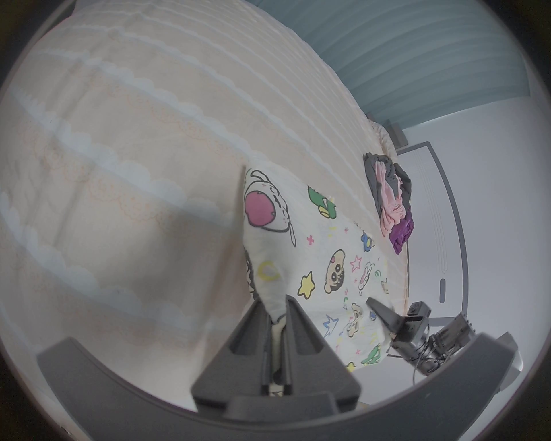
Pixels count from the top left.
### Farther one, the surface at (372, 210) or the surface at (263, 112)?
The surface at (372, 210).

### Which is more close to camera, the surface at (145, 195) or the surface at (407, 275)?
The surface at (145, 195).

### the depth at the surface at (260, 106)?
160 mm.

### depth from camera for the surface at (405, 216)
494 mm.

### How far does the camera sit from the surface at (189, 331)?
78 mm.

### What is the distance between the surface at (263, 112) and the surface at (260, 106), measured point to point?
10 mm.

